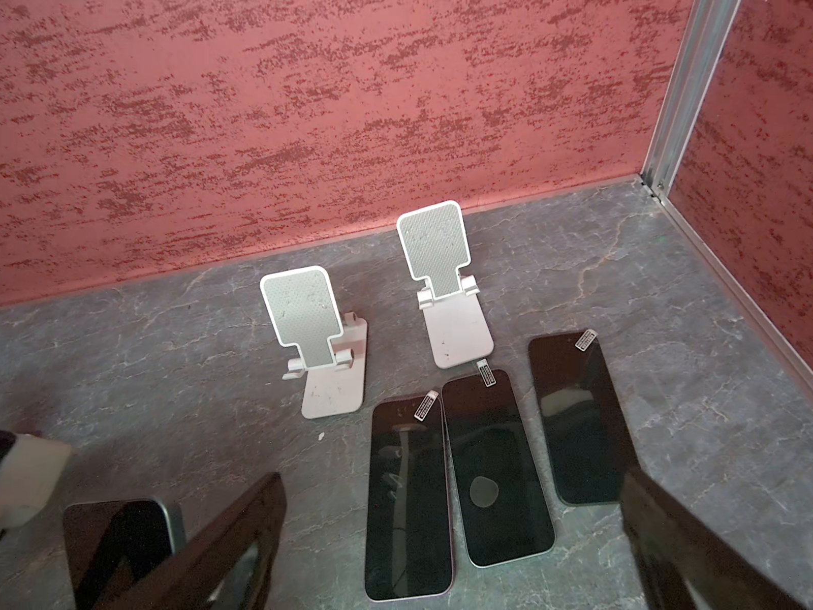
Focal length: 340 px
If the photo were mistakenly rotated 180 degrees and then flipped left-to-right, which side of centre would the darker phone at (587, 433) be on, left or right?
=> right
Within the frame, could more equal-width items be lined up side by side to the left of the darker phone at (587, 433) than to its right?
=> yes
